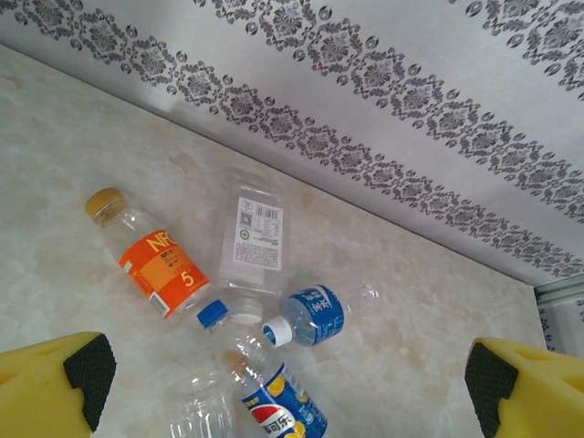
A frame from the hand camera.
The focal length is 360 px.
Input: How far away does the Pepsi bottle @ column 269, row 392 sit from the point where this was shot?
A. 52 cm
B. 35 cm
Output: B
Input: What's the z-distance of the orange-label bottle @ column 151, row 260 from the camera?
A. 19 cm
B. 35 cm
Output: B
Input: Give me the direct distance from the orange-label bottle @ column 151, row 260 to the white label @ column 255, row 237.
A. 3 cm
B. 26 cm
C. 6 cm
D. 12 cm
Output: D
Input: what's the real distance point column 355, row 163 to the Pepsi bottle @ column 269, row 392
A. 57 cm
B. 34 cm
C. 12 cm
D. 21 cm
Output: B
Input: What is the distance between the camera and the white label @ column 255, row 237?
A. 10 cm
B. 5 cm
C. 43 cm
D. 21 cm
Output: C
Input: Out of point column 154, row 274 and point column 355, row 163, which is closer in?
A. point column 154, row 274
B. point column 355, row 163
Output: A
